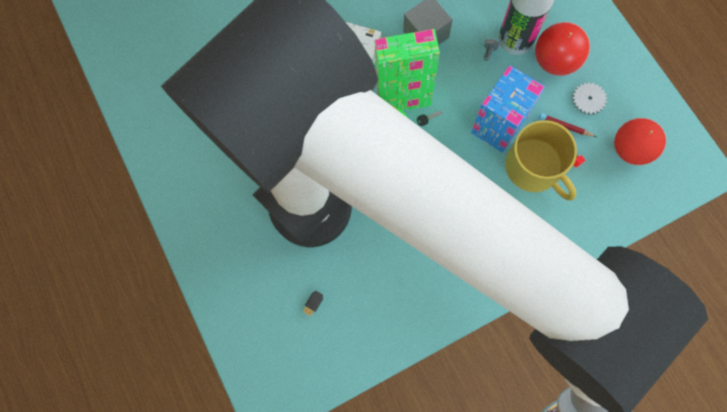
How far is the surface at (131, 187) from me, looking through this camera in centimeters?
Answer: approximately 185.2 centimetres
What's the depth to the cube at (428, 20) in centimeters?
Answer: approximately 94.4 centimetres
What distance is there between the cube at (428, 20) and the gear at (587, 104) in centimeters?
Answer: approximately 29.2 centimetres
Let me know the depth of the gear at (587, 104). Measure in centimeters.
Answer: approximately 94.8 centimetres
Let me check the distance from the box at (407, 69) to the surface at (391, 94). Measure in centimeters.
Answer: approximately 8.1 centimetres
